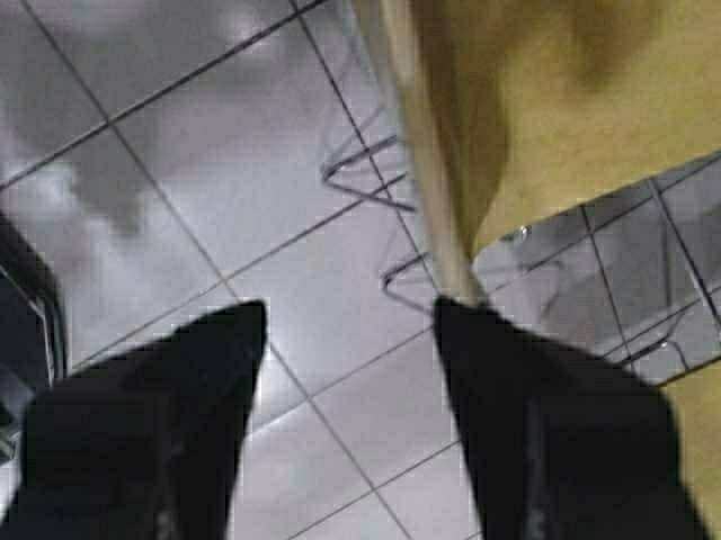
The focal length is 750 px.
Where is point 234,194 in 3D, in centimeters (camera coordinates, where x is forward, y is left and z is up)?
(101.0, 17.0, 13.1)

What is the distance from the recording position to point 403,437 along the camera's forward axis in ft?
4.283

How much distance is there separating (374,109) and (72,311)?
1.619 feet

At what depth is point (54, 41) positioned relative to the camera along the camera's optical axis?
0.861m

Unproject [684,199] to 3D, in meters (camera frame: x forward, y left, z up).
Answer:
(1.217, -0.524, 0.149)

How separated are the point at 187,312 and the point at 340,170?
0.299 meters

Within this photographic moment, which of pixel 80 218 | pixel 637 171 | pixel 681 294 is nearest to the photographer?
pixel 637 171

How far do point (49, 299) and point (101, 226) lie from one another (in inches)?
5.05

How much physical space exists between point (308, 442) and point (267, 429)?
7.9cm

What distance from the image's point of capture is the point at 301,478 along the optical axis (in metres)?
1.282

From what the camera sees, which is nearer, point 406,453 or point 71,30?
point 71,30

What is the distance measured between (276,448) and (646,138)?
0.787m

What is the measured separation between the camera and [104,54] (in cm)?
88.3

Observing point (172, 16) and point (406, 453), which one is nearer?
point (172, 16)

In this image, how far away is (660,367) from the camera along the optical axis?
1.380 m

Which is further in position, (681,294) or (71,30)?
(681,294)

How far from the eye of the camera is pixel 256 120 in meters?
0.972

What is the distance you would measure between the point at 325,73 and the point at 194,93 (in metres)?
0.169

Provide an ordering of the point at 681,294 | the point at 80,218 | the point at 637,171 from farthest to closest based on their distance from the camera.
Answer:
the point at 681,294 → the point at 80,218 → the point at 637,171

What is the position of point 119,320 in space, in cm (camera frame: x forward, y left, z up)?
(104.8, 33.7, -4.1)

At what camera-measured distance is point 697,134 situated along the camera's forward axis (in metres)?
0.696

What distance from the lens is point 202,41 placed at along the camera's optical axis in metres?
0.908

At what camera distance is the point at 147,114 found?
0.928m
